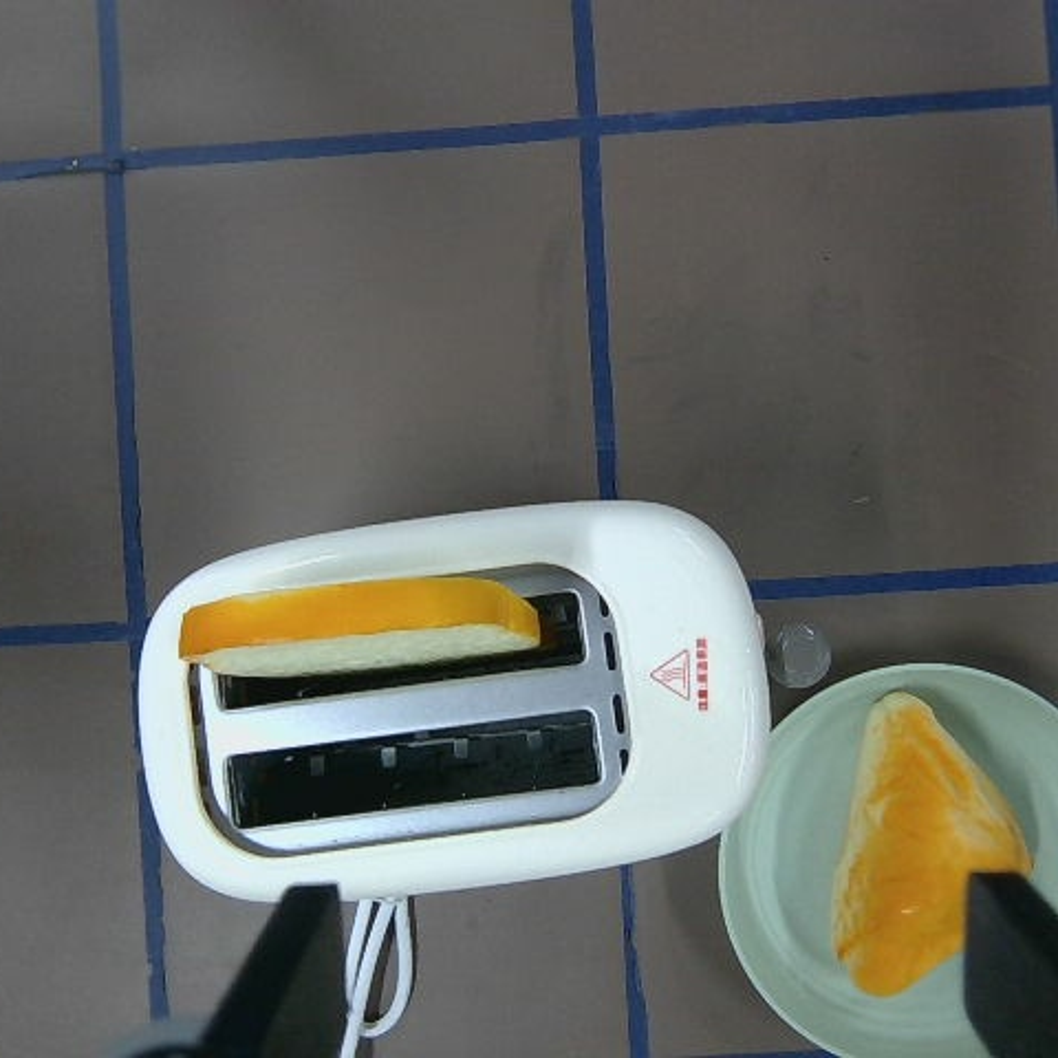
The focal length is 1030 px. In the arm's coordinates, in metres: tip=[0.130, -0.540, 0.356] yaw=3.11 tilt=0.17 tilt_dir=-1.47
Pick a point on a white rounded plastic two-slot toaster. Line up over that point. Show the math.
White rounded plastic two-slot toaster: at (602, 748)
Where the gripper would land: (621, 726)
Error right in the picture ≈ -0.007 m
Error up in the picture ≈ -0.007 m
Picture right, in the arm's axes = (cos(yaw), sin(yaw)) = (cos(3.11), sin(3.11)) = (-1.000, 0.032)
Picture up, in the arm's axes = (-sin(yaw), cos(yaw)) = (-0.032, -1.000)
Move = error right × picture right + error up × picture up = -0.007 × (-1.000, 0.032) + (-0.007) × (-0.032, -1.000) = (0.007, 0.007) m
Target = tip + move = (0.130, -0.540) + (0.007, 0.007) = (0.137, -0.533) m
Length of the move = √(0.007² + 0.007²) = 0.010 m
Lined up to begin with (within 0.02 m)? 0.010 < 0.02, so yes
